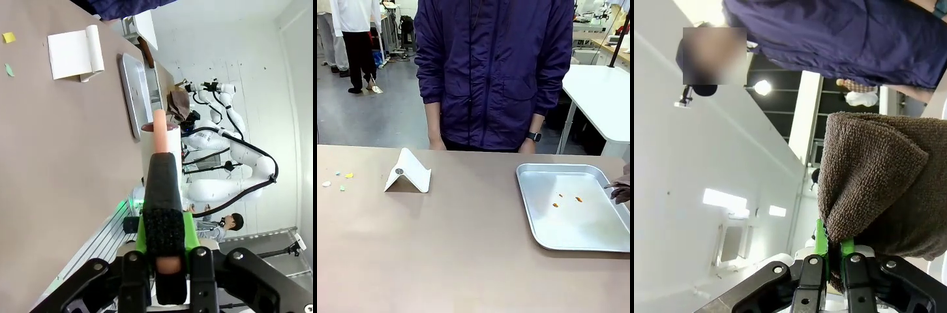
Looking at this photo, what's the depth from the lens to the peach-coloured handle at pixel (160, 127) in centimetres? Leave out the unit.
17

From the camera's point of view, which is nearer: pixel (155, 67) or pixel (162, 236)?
pixel (162, 236)

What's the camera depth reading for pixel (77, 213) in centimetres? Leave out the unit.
47

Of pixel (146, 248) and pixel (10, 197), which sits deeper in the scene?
pixel (10, 197)

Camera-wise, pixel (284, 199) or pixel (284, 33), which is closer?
pixel (284, 33)

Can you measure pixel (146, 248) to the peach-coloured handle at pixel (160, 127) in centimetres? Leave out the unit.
9

